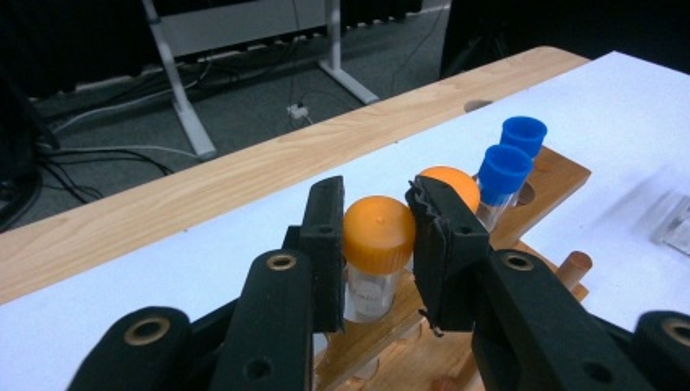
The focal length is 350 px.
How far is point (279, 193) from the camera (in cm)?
29.0
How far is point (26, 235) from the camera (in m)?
0.281
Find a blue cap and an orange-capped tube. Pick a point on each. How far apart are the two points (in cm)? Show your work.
Blue cap: at (523, 134), depth ≈ 13.8 cm
Orange-capped tube: at (376, 220), depth ≈ 8.6 cm
Offset in the image plane ≈ 6.9 cm
Depth offset = 13.8 − 8.6 = 5.2 cm
Total distance = √(offset in the image plane² + depth offset²) = √(6.9² + 5.2²) = 8.6 cm
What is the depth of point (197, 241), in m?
0.254
